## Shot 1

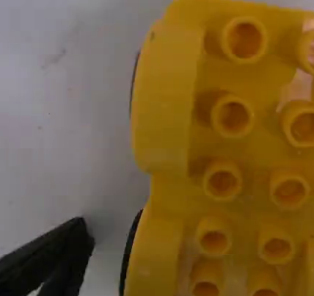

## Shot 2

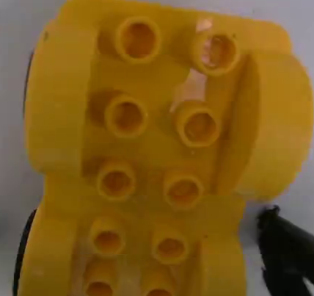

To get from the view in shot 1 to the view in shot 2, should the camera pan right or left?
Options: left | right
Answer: right
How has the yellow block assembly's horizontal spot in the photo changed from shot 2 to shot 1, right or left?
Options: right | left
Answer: right
